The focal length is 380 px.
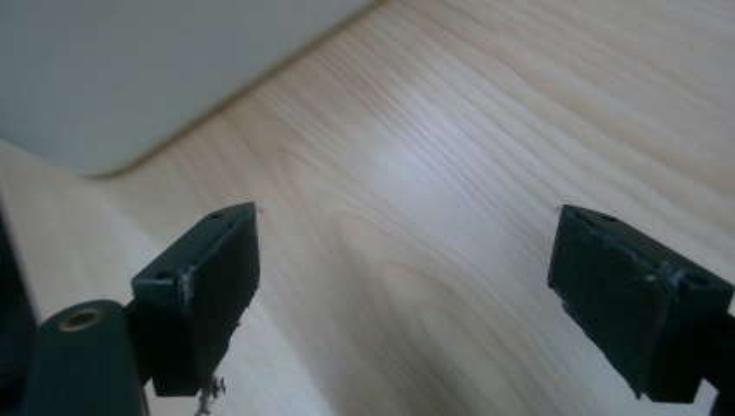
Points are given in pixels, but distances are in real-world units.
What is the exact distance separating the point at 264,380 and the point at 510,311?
0.094 metres

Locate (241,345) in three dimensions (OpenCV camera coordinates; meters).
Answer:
(-0.048, 0.053, 0.145)

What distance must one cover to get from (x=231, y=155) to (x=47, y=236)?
9.5 cm

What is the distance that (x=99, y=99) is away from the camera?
15.7 centimetres

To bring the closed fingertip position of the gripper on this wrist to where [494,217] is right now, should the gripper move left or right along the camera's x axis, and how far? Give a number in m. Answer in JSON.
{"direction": "right", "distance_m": 0.043}

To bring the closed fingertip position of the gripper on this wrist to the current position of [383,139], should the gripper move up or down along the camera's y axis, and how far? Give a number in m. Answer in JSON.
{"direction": "up", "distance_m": 0.039}

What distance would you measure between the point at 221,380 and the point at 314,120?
122mm

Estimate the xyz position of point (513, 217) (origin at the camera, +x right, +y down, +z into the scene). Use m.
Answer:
(0.060, 0.004, 0.153)

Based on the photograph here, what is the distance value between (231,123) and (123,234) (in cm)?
7.3

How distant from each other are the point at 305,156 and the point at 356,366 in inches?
3.78

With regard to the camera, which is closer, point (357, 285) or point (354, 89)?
point (357, 285)

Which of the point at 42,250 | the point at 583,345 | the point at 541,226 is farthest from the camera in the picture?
the point at 42,250

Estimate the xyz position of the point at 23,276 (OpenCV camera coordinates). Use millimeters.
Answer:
(-157, 32, 171)

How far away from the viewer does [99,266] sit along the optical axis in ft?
0.553

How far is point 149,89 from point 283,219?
3.33 inches

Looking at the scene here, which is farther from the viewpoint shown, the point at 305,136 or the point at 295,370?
the point at 305,136

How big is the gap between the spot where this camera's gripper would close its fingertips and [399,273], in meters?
0.042

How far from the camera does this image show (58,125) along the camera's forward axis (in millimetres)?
155

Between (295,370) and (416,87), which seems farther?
(416,87)

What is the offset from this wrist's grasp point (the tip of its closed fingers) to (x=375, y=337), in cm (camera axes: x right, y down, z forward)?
(-0.6, 4.2, 2.7)

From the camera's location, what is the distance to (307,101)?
19.5 centimetres

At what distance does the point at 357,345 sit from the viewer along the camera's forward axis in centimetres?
13.9

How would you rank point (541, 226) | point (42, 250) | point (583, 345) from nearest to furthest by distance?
point (583, 345)
point (541, 226)
point (42, 250)

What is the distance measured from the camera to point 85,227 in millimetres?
179

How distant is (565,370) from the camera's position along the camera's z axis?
12.7 cm

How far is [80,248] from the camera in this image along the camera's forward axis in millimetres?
174

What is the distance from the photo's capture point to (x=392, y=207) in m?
0.162
